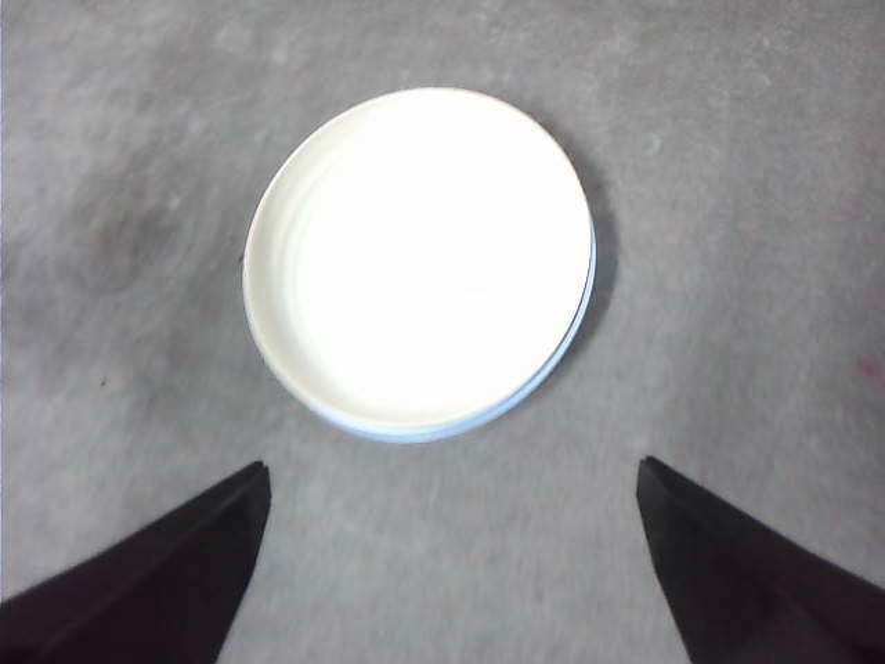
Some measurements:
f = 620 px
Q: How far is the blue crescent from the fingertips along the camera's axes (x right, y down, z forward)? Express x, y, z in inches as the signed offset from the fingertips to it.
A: (1.6, -0.1, 8.0)
